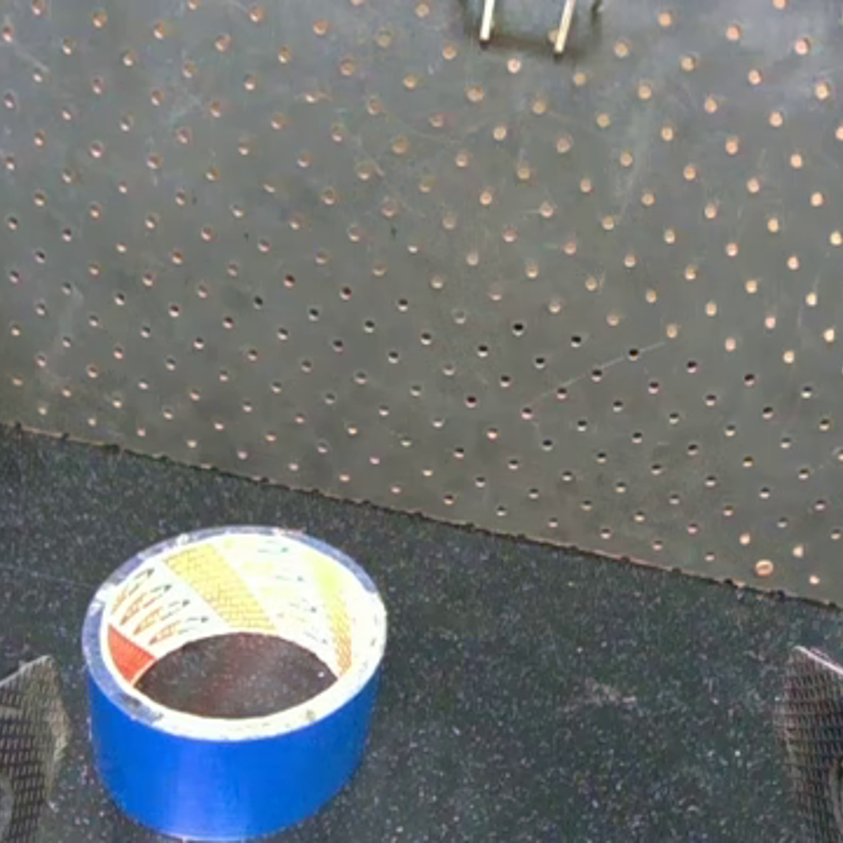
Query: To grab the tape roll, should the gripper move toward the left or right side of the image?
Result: Left
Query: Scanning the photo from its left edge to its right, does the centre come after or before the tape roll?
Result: After
